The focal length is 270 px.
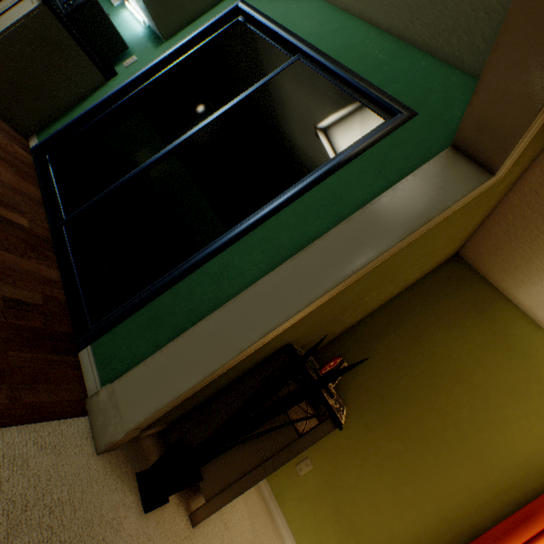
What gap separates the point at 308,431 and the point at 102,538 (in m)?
0.93

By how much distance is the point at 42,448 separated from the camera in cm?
101

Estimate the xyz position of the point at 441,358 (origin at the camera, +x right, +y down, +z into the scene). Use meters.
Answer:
(1.35, 0.68, 2.16)

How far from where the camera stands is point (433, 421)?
203 centimetres

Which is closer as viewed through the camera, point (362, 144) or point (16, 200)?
point (362, 144)

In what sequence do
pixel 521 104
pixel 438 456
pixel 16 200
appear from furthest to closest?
pixel 438 456
pixel 16 200
pixel 521 104

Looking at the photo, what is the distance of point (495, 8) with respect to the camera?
3.80 ft

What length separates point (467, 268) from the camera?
2.35m

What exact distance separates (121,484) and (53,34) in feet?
9.66

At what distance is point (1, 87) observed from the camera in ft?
6.75

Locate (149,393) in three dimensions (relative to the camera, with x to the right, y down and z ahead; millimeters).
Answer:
(-555, 547, 1229)

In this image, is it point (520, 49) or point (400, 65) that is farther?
point (400, 65)

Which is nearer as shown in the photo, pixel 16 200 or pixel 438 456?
pixel 16 200

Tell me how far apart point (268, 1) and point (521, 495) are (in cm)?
399

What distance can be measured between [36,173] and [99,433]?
2.05 m

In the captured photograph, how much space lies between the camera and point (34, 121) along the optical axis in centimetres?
230

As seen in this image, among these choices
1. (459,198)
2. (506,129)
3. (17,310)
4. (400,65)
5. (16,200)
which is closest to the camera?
(506,129)

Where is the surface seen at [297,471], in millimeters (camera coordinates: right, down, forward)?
(197, 1569, 2141)

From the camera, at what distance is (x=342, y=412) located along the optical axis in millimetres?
1720

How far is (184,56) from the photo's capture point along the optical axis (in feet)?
7.55

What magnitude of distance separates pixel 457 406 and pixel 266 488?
62.9 inches

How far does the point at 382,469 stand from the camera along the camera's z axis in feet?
6.59

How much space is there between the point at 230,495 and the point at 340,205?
1570mm
